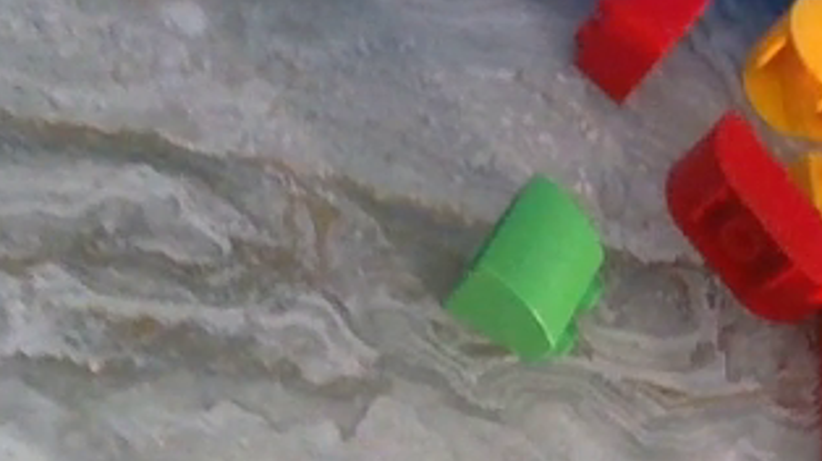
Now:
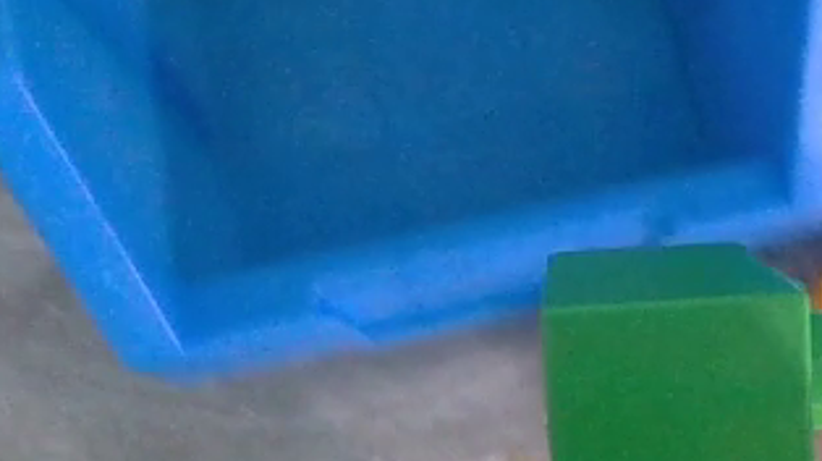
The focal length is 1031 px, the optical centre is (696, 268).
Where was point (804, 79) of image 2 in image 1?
out of view
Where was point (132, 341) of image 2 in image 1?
out of view
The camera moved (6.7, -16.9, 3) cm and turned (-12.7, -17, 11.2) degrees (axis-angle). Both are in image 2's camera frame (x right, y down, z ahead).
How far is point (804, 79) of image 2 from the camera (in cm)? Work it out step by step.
Same point in image 1: out of view, so can't triangulate
Depth ≈ 20.2 cm
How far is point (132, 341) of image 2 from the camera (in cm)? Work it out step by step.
Same point in image 1: out of view, so can't triangulate
Depth ≈ 19.6 cm
